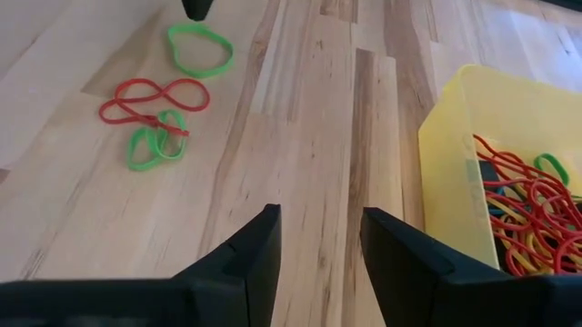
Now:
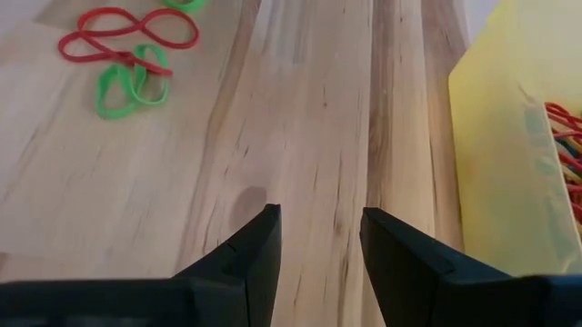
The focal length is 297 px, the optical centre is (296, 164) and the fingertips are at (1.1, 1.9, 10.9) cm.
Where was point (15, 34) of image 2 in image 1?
[66, 103]
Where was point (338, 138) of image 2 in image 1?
[323, 184]
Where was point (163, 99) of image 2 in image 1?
[180, 154]
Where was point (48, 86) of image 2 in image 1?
[90, 144]
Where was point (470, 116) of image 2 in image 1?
[433, 166]
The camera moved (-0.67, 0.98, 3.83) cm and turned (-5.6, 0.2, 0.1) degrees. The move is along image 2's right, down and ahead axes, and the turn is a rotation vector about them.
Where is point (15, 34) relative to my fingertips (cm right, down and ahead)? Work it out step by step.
Match in image 1: (66, 103)
Lens distortion: small
With the camera's turn undone = (66, 103) rotated by (5.6, -0.2, -0.1) degrees = (58, 72)
Disparity in x = 58 - 15 = 43 px
Pixels from centre = 58 - 296 = -238 px
Depth = (focal length * move right - pixels from centre * move ahead) / disparity = (297 * (-0.67) - (-238) * 3.83) / 43 = (-198.99 - (-911.54)) / 43 = 712.55 / 43 = 16.6 cm
Right of the camera ≈ -15.9 cm
Down from the camera ≈ -7.3 cm
From the fingertips = (right, down, depth) - fingertips = (-15.9, -7.3, 16.6) - (1.1, 1.9, 10.9) = (-17.0, -9.2, 5.7) cm
Between the fingers? no
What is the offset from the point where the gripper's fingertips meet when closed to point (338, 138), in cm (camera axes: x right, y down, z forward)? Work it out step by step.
Match in image 1: (323, 184)
Lens distortion: small
With the camera's turn undone = (323, 184) rotated by (5.6, -0.2, -0.1) degrees = (322, 155)
Disparity in y = 155 - 138 = 17 px
Pixels from centre = 155 - 164 = -9 px
Depth = (focal length * move down - pixels from centre * move ahead) / disparity = (297 * 0.98 - (-9) * 3.83) / 17 = (291.06 - (-34.47)) / 17 = 325.53 / 17 = 19.1 cm
Right of the camera = (x - centre x) * depth / focal length = (338 - 296) * 19.1 / 297 = 2.7 cm
Down from the camera = (y - centre y) * depth / focal length = (138 - 164) * 19.1 / 297 = -1.7 cm
From the fingertips = (right, down, depth) - fingertips = (2.7, -1.7, 19.1) - (1.1, 1.9, 10.9) = (1.6, -3.6, 8.2) cm
Between the fingers? no
